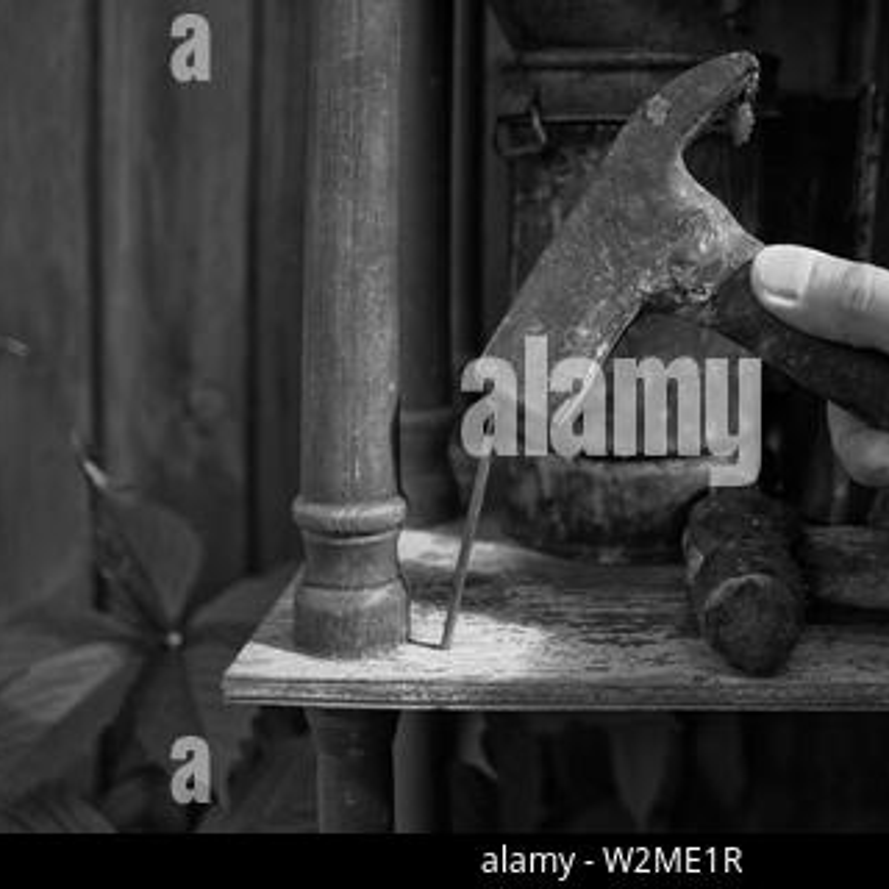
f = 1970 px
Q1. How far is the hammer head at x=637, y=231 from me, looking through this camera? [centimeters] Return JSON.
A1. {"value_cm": 57.3}

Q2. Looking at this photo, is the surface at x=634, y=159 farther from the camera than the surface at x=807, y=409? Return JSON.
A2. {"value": false}

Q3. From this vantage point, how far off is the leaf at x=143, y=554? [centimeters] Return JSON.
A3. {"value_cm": 76.7}

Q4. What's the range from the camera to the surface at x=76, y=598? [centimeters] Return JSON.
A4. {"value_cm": 79.5}

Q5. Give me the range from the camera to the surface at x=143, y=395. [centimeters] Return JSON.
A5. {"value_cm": 78.7}

